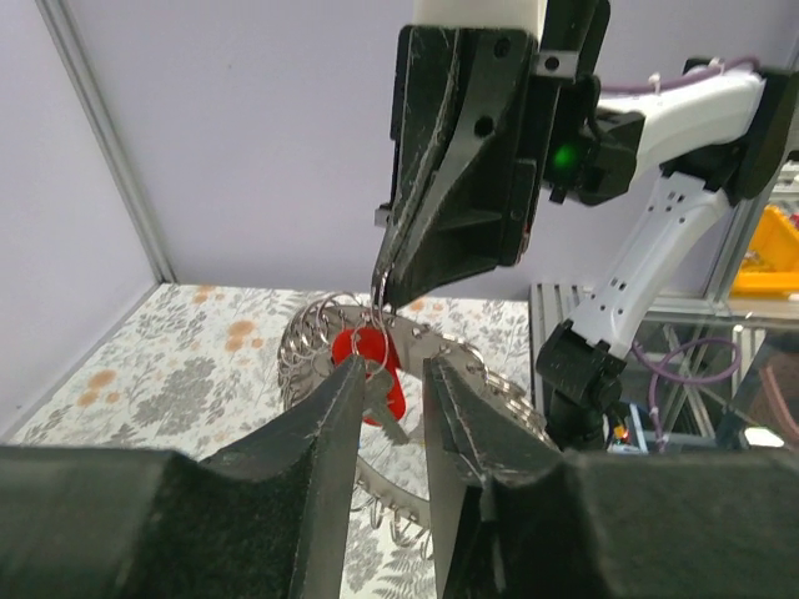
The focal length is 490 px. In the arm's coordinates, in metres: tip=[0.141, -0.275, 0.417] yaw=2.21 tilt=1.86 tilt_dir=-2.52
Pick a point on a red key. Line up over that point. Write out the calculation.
Red key: at (370, 343)
Spot straight below the gripper: below the image
Error right in the image: about -0.008 m
Error up in the image: about 0.020 m
Image right, in the arm's axes = (cos(yaw), sin(yaw)) = (cos(2.21), sin(2.21)) = (-0.597, 0.803)
Image up, in the arm's axes = (-sin(yaw), cos(yaw)) = (-0.803, -0.597)
Move = error right * image right + error up * image up = -0.008 * (-0.597, 0.803) + 0.020 * (-0.803, -0.597) = (-0.011, -0.018) m
New position = tip + move = (0.141, -0.275) + (-0.011, -0.018) = (0.130, -0.293) m
Distance to move = sqrt((-0.011)^2 + (-0.018)^2) = 0.021 m
Already lined up (within 0.02 m)? 0.021 >= 0.02, so no
